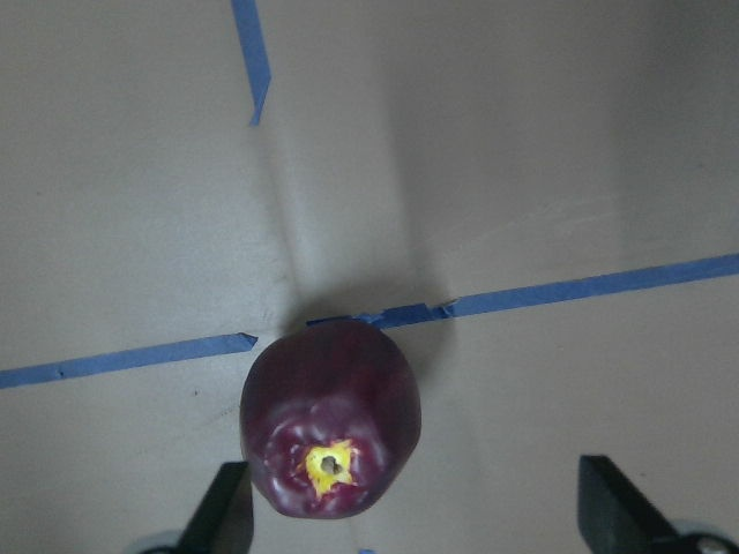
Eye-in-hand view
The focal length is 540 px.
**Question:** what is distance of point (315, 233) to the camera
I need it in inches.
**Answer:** 9.8 in

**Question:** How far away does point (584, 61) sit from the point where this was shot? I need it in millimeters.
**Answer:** 221 mm

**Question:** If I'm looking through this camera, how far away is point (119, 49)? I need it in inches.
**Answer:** 9.0 in

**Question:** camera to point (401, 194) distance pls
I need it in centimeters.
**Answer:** 24.1 cm

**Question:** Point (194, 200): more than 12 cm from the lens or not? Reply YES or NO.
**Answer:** YES

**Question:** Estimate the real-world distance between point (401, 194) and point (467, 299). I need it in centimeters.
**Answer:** 5.9 cm

